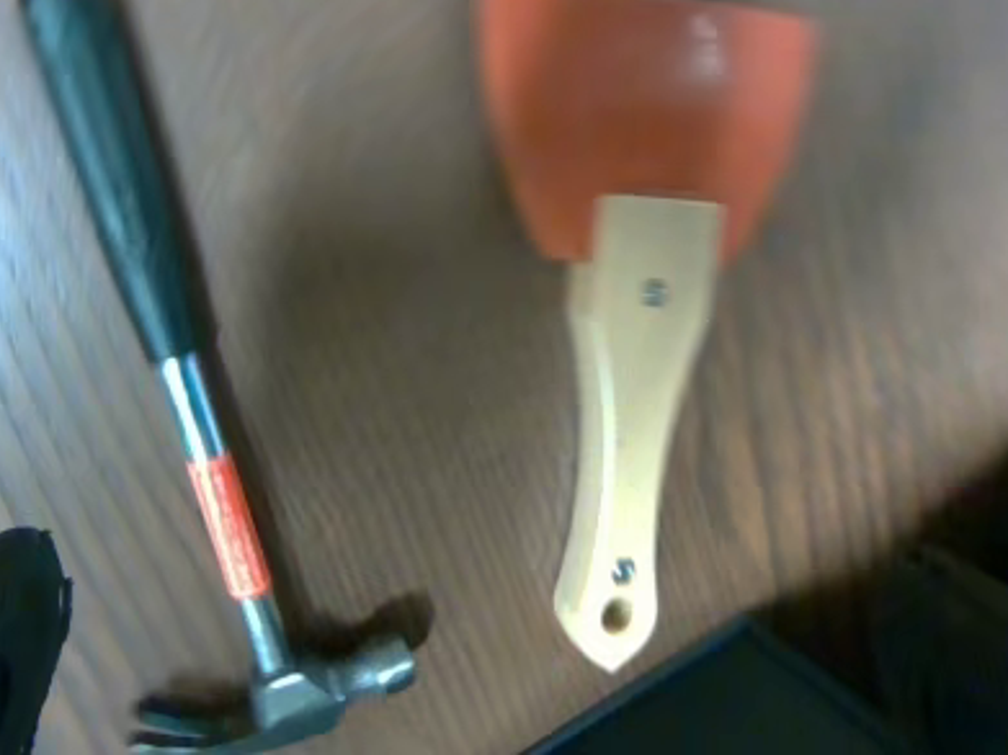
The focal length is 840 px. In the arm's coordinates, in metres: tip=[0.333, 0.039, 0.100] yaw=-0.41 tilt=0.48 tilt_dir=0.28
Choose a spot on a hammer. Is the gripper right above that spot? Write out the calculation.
Hammer: pixel (305, 689)
Spot straight below the gripper: (295, 361)
Gap right in the picture ≈ -0.001 m
Gap up in the picture ≈ -0.077 m
Picture right, in the arm's axes = (cos(yaw), sin(yaw)) = (cos(-0.41), sin(-0.41)) = (0.917, -0.399)
Picture up, in the arm's axes = (-sin(yaw), cos(yaw)) = (0.399, 0.917)
Move = gap right × picture right + gap up × picture up = -0.001 × (0.917, -0.399) + (-0.077) × (0.399, 0.917) = (-0.032, -0.070) m
New position = tip + move = (0.333, 0.039) + (-0.032, -0.070) = (0.301, -0.031) m
Length of the move = √((-0.032)² + (-0.070)²) = 0.077 m
Lined up (within 0.02 m)? 0.077 ≥ 0.02, so no
